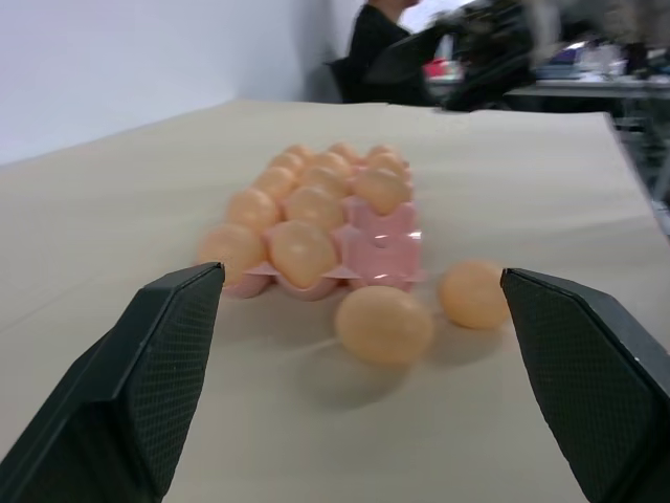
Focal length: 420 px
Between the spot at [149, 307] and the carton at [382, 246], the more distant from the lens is the carton at [382, 246].
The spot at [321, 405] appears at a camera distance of 19.5 cm.
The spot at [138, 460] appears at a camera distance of 6.2 cm.
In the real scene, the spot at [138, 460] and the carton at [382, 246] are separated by 22.9 cm, point to point.
